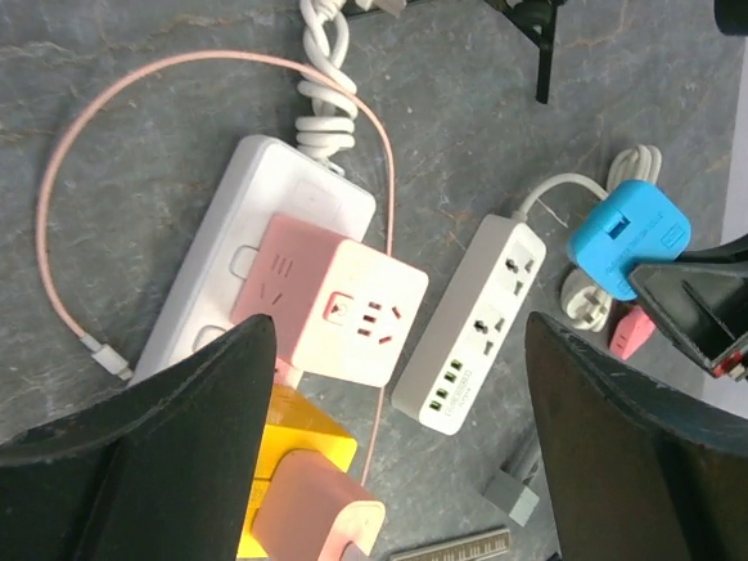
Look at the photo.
How long is the socket at pixel (442, 377), as best you can tell? Round it.
It comes to about 15 cm.
